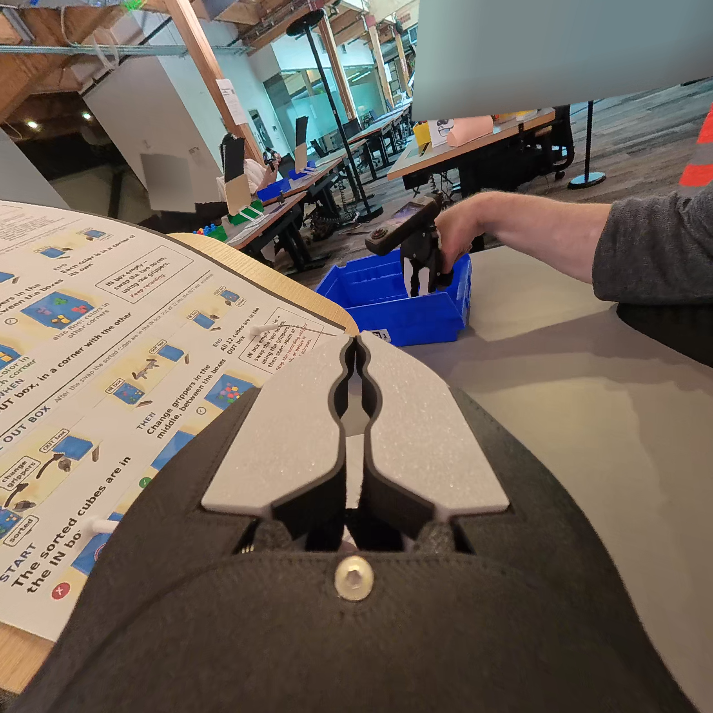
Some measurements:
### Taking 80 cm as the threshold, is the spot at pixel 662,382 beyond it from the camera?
nope

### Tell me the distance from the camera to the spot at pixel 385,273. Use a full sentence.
The range from the camera to the spot at pixel 385,273 is 69.9 cm.

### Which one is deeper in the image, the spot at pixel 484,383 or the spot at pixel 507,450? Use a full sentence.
Seen from the camera, of the spot at pixel 507,450 and the spot at pixel 484,383 the further one is the spot at pixel 484,383.

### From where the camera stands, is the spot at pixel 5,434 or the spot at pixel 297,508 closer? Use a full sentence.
Measured from the camera, the closer of the spot at pixel 5,434 and the spot at pixel 297,508 is the spot at pixel 297,508.

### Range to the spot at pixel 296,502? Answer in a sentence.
The camera's distance to the spot at pixel 296,502 comes out to 6.4 cm.

